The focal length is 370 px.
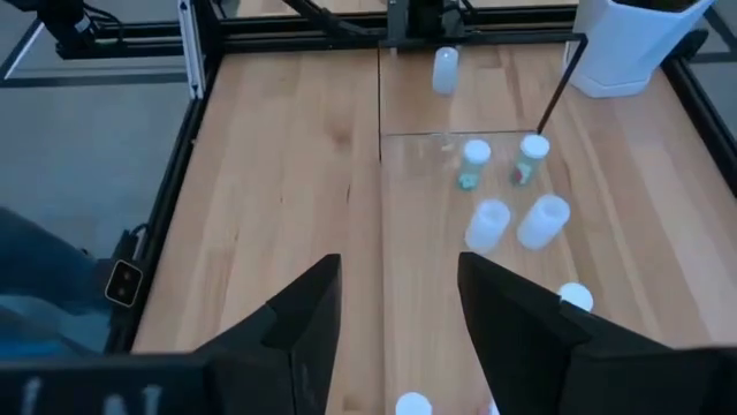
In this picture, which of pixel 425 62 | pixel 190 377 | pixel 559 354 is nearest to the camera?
pixel 190 377

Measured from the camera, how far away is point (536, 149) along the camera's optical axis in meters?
0.383

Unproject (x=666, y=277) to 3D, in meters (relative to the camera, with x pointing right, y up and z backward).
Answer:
(0.333, -0.080, -0.414)

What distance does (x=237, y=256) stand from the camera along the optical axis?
17.96 inches

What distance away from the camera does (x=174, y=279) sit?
17.62 inches

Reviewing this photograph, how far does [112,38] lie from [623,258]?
2.875 feet

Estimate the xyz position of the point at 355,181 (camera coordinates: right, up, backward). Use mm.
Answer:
(-18, 32, -501)

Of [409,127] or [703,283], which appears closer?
[703,283]

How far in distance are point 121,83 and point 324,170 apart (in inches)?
77.50

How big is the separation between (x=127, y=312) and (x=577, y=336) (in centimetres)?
48.2

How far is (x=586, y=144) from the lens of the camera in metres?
0.513

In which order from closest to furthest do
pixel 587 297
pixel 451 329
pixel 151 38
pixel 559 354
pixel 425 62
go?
pixel 559 354 → pixel 587 297 → pixel 451 329 → pixel 425 62 → pixel 151 38

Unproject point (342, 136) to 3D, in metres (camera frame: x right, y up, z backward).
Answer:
(-0.038, 0.100, -0.543)

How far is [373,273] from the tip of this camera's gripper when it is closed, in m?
0.331

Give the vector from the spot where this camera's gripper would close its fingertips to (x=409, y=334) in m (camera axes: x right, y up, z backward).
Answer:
(0.028, -0.105, -0.247)

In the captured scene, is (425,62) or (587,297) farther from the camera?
(425,62)

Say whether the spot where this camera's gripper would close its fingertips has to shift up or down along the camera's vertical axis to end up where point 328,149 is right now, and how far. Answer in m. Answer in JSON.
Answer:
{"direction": "up", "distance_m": 0.098}

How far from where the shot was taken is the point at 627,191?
1.547ft

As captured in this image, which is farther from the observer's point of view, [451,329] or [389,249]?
[389,249]

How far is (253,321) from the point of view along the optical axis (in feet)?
0.216

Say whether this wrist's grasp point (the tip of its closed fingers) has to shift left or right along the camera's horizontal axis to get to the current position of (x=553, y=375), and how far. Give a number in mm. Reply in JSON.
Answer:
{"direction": "right", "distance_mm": 21}

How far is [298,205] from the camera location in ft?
1.599

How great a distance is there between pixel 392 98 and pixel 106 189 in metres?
1.546

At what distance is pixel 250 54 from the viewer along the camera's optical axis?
64.9cm

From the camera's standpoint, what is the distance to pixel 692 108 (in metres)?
0.521

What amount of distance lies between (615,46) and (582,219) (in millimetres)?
236

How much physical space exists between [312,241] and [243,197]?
11.9cm
